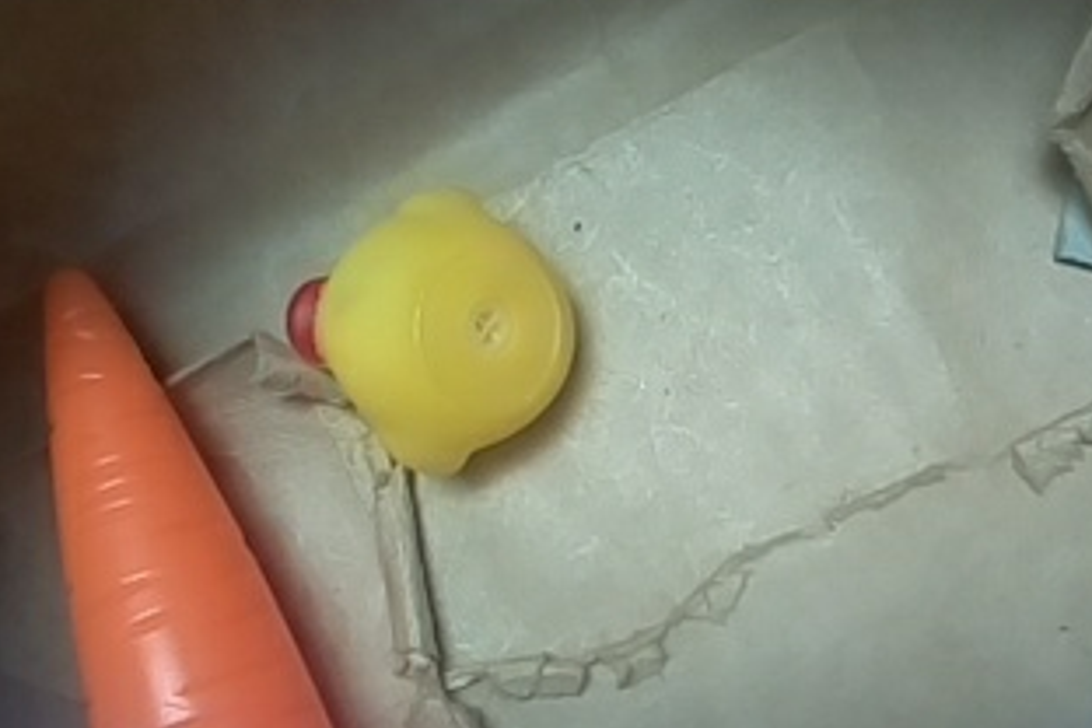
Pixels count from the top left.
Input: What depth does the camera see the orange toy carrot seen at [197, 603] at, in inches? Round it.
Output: 5 in
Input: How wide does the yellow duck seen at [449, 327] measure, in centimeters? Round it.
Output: 3 cm
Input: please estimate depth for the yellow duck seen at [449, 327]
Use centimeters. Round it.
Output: 14 cm
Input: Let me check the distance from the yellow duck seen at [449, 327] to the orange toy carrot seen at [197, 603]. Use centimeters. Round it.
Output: 5 cm
